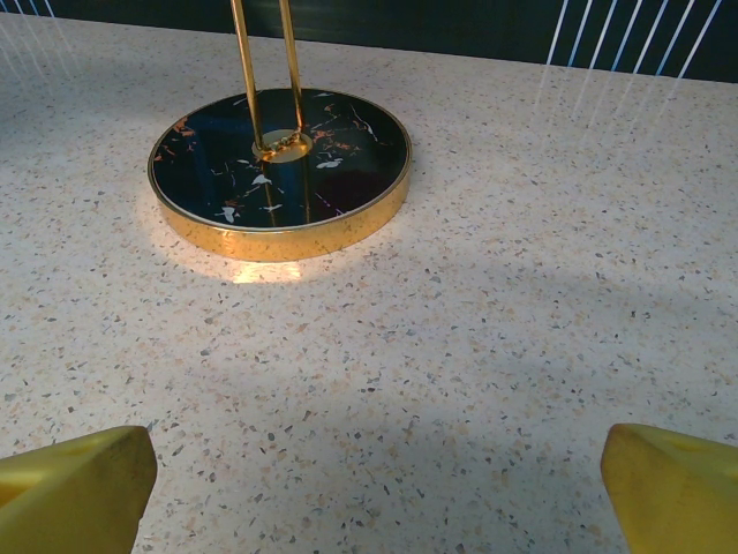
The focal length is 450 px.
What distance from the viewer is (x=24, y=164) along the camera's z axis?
0.953 ft

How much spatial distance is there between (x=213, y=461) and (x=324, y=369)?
55mm

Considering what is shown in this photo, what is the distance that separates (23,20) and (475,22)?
45.5 centimetres

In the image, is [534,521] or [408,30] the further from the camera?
[408,30]

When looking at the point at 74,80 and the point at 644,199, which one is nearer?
the point at 644,199

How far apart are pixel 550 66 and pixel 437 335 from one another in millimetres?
316

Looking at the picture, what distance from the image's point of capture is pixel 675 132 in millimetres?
324

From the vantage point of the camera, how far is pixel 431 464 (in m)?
0.17

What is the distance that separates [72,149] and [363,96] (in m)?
0.21

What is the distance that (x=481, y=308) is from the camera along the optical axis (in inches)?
8.43

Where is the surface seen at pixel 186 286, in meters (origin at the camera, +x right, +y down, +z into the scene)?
(-0.091, 0.003, 0.222)

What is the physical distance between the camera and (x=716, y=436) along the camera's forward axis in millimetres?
173

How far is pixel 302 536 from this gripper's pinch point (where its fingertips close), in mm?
79

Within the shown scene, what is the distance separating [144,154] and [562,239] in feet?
0.88

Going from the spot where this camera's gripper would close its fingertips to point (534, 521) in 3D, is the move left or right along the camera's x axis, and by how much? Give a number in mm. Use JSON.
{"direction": "right", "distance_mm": 55}

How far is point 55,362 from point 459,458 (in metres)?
0.17

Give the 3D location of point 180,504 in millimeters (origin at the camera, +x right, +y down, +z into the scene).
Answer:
(-66, 77, 155)

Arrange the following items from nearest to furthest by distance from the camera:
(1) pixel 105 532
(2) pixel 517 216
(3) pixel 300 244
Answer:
(1) pixel 105 532 < (3) pixel 300 244 < (2) pixel 517 216

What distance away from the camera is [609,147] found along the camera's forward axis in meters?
0.31

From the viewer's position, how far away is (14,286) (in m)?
0.22

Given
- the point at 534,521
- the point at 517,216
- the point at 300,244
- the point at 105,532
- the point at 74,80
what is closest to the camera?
the point at 105,532

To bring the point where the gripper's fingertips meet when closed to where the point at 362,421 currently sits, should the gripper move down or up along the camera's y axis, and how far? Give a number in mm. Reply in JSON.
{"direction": "down", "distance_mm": 20}

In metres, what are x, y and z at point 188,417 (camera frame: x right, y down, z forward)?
(-0.072, 0.053, 0.177)

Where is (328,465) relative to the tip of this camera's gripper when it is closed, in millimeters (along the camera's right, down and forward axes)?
(-17, 33, 72)

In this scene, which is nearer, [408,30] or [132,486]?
[132,486]

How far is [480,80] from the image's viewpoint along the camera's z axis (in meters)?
0.38

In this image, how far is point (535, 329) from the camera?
207 millimetres
